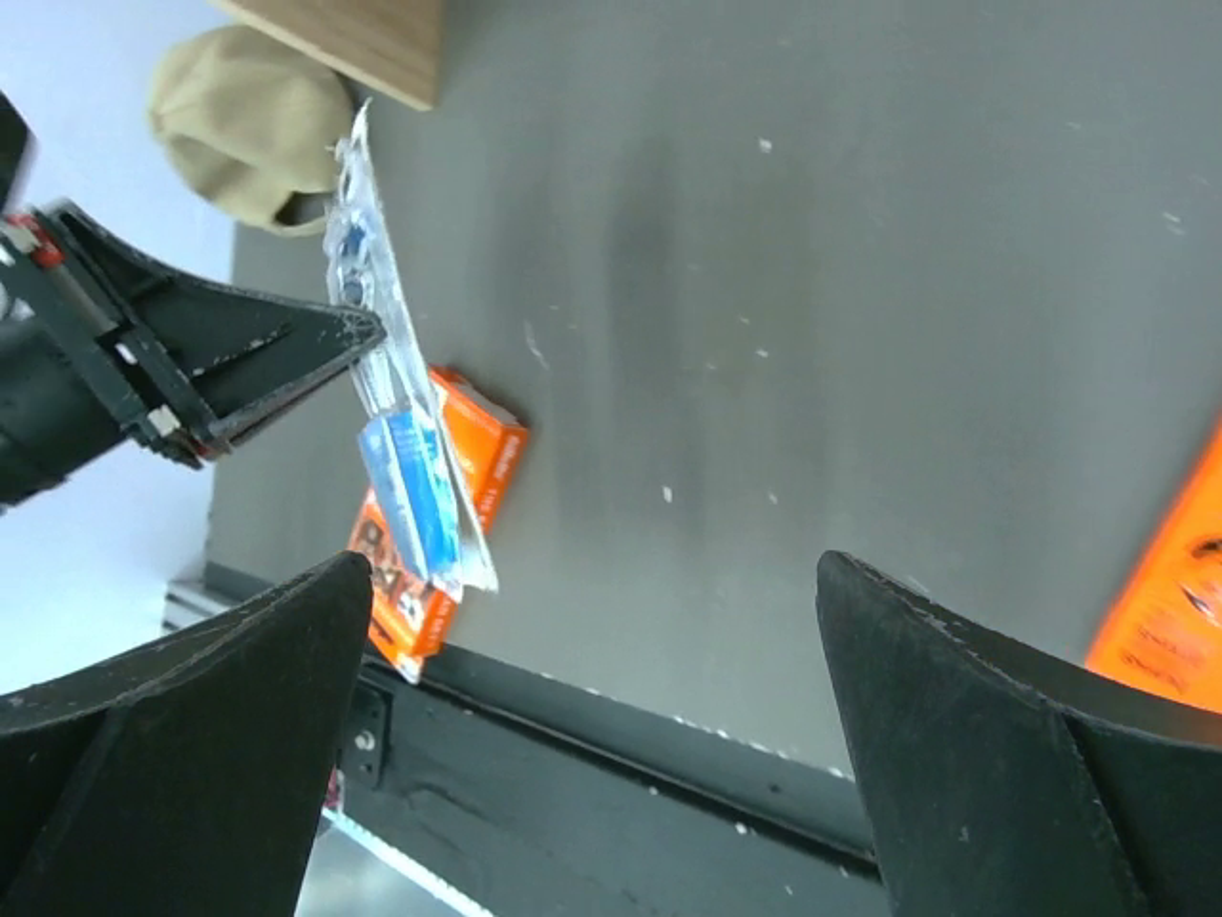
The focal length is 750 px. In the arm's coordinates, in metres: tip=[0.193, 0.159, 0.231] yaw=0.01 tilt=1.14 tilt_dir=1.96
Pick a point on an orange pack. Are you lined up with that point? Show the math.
Orange pack: at (413, 616)
Going straight down, the gripper lands at: (922, 566)
Gap right in the image ≈ -0.319 m
Gap up in the image ≈ -0.033 m
Image right, in the arm's axes = (cos(yaw), sin(yaw)) = (cos(0.01), sin(0.01)) = (1.000, 0.010)
Image up, in the arm's axes = (-sin(yaw), cos(yaw)) = (-0.010, 1.000)
Move = gap right × image right + gap up × image up = -0.319 × (1.000, 0.010) + (-0.033) × (-0.010, 1.000) = (-0.319, -0.036) m
Target = tip + move = (0.193, 0.159) + (-0.319, -0.036) = (-0.126, 0.123) m
Distance to move = √((-0.319)² + (-0.036)²) = 0.321 m
Lined up (within 0.02 m)? 0.321 ≥ 0.02, so no
